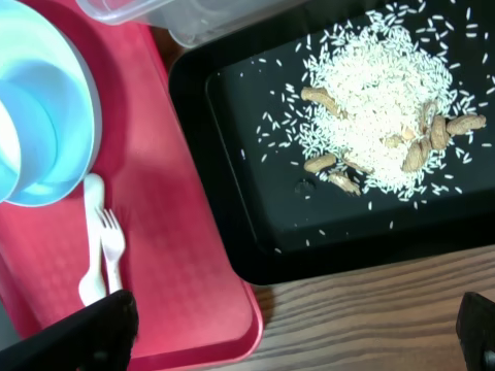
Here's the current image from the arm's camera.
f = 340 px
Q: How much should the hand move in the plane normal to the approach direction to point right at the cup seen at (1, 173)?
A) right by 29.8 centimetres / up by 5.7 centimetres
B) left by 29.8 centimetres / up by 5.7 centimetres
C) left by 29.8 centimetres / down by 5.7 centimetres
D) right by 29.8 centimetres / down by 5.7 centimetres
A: C
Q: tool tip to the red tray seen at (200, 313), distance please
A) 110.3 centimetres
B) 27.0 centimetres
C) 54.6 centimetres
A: B
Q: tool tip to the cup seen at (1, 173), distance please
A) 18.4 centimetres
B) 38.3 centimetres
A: B
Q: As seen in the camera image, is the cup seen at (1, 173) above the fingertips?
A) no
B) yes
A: B
